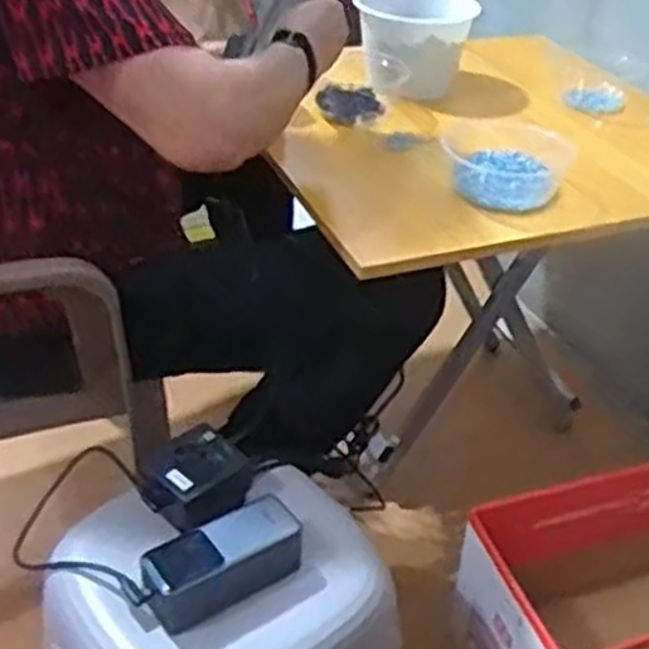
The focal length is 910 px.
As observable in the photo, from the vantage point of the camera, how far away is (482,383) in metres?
1.40

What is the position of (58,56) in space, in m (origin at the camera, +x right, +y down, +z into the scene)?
(-0.229, -0.233, 0.793)

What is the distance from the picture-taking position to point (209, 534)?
748mm

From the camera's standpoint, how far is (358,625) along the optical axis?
750 millimetres

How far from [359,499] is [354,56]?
1.910 feet

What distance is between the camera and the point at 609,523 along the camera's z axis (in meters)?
1.05

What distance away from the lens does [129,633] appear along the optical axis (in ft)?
2.43

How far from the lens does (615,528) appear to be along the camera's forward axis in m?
1.06

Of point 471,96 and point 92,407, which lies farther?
point 471,96

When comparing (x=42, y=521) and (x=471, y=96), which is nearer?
(x=42, y=521)

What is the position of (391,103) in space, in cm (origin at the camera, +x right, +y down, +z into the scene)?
(8.3, -27.5, 111.4)

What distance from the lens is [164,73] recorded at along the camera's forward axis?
72.2cm

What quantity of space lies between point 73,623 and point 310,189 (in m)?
0.59

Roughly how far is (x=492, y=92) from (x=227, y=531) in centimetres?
70.5

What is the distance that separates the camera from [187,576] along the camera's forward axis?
734 millimetres

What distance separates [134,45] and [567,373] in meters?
0.95

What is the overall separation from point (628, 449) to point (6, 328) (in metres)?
0.94

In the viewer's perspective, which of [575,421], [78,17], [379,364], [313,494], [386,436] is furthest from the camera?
[575,421]

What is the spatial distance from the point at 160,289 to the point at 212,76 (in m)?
0.27

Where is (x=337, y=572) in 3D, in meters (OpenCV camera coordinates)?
(0.012, 0.211, 0.785)

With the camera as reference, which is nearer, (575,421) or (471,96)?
(471,96)

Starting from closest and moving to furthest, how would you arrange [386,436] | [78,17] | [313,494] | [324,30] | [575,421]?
[78,17]
[313,494]
[324,30]
[386,436]
[575,421]

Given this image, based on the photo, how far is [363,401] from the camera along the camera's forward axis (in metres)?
1.07
